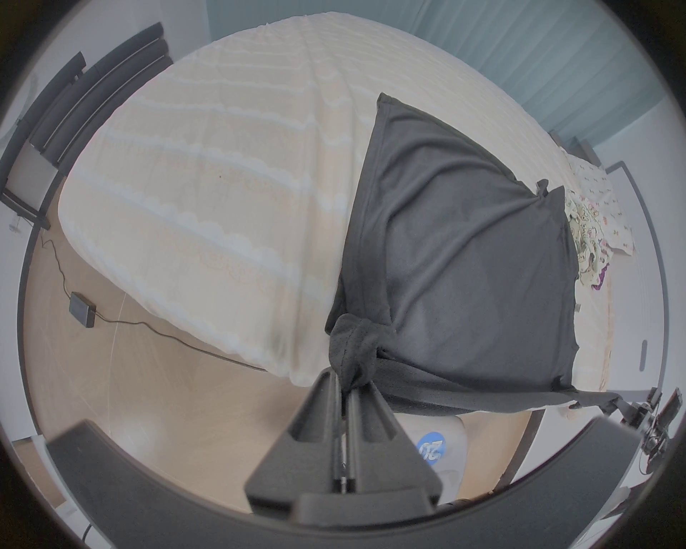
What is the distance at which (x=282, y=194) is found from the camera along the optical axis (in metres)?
0.156

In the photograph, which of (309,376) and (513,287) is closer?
(309,376)

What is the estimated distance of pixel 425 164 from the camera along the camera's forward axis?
189mm

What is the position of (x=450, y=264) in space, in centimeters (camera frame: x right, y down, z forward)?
(10.8, -1.0, 16.9)

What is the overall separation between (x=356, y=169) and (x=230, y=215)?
0.129 m

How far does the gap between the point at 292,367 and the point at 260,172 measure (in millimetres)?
179

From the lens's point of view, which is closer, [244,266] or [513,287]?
[244,266]

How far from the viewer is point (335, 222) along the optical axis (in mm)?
160

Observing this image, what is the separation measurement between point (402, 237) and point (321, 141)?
5.25 inches

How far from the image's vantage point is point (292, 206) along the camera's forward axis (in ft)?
0.511

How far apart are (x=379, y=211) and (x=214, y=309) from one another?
0.164 m

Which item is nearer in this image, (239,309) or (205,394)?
(239,309)

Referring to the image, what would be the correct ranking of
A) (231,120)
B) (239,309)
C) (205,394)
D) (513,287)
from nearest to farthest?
(239,309), (231,120), (513,287), (205,394)

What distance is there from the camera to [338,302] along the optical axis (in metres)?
0.150

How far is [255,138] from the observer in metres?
0.163

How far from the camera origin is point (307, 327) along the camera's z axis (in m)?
0.143

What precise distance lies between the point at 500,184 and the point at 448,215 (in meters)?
0.168

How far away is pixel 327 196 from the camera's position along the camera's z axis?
16.3 centimetres

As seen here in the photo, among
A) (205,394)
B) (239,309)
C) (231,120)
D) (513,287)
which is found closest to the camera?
(239,309)

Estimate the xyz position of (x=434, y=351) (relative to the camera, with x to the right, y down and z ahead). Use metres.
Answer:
(0.085, 0.070, 0.152)

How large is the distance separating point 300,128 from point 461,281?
242mm

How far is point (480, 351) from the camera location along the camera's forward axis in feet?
0.538

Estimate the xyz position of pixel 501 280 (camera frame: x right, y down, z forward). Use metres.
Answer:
(0.196, 0.007, 0.183)
